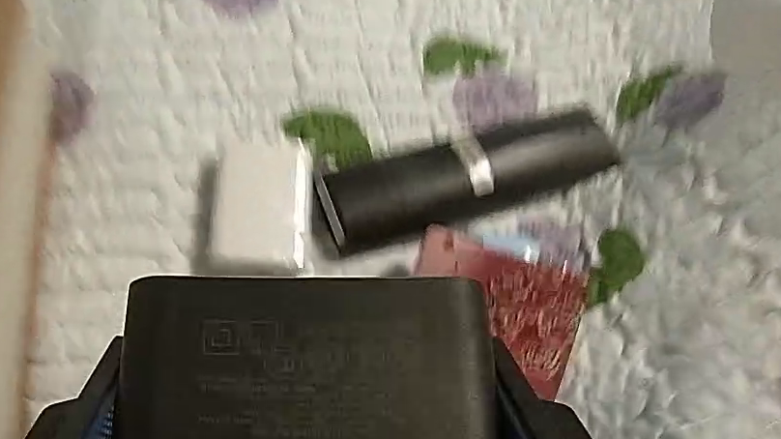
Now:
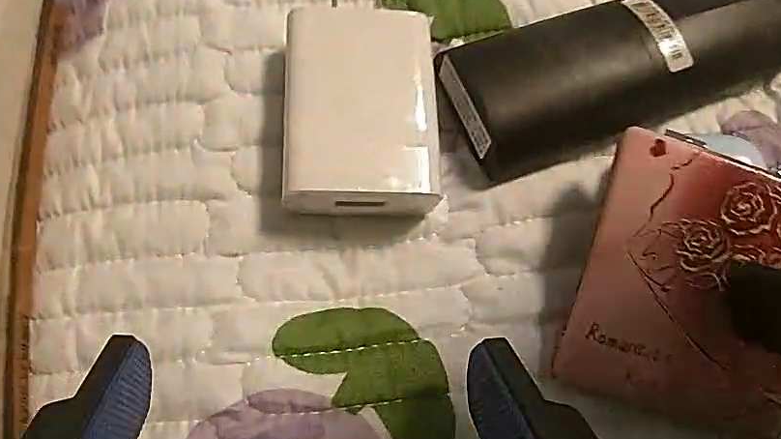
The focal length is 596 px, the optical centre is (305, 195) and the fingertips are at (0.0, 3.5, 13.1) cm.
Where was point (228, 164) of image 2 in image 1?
[173, 237]
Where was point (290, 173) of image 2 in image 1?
[214, 248]
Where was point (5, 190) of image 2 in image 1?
[24, 242]
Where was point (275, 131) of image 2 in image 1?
[205, 218]
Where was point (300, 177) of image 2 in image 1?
[220, 251]
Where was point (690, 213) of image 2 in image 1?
[470, 286]
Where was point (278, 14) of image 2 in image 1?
[211, 135]
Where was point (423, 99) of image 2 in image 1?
[302, 206]
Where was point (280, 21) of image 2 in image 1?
[212, 141]
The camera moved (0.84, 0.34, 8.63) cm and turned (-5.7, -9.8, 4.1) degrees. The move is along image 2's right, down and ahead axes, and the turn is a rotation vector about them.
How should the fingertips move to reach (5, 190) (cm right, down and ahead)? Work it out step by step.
Match in image 1: (24, 242)
Lens distortion: significant, but it mostly cancels in the depth
Without the rotation = (24, 242) rotated by (5.7, 9.8, -4.1) degrees = (143, 197)
Parallax in x = 143 - 5 = 138 px
Pixels from centre = 143 - 305 = -162 px
Depth = (focal length * move right - pixels from centre * move ahead) / parallax = (596 * 0.84 - (-162) * 8.63) / 138 = (500.64 - (-1398.06)) / 138 = 1898.7 / 138 = 13.8 cm
Right of the camera ~ -7.6 cm
Down from the camera ~ -0.1 cm
From the fingertips = (right, down, depth) - fingertips = (-7.6, -0.1, 13.8) - (0.0, 3.5, 13.1) = (-7.6, -3.6, 0.7) cm
Between the fingers? no
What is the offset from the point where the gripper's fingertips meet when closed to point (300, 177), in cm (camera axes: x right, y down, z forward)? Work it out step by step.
Match in image 1: (220, 251)
Lens distortion: too large to triangulate
Depth ~ 14.3 cm
Right of the camera = (x - centre x) * depth / focal length = (300 - 305) * 14.3 / 596 = -0.1 cm
Down from the camera = (y - centre y) * depth / focal length = (177 - 195) * 14.3 / 596 = -0.4 cm
From the fingertips = (right, down, depth) - fingertips = (-0.1, -0.4, 14.3) - (0.0, 3.5, 13.1) = (-0.1, -3.9, 1.2) cm
Between the fingers? no
